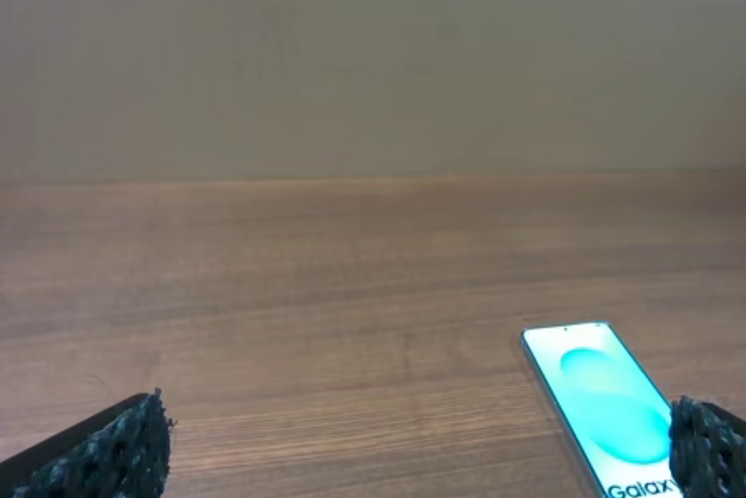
Along the approach vector, what's the offset from the TCP to the phone? Give it in centimetres. Round it.
18 cm
Which direction and how far sideways to align the fingertips with the phone? Give it in centimetres. Round it.
11 cm to the right
